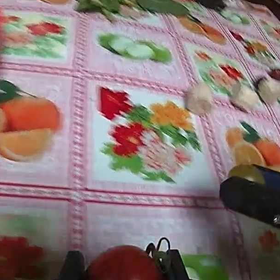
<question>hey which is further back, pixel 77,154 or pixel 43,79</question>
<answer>pixel 43,79</answer>
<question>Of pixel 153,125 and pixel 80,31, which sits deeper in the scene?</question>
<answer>pixel 80,31</answer>
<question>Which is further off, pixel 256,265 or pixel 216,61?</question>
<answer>pixel 216,61</answer>
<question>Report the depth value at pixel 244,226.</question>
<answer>~20.8 cm</answer>
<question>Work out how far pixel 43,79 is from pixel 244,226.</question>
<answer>~20.7 cm</answer>
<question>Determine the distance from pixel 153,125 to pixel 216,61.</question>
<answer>~18.3 cm</answer>
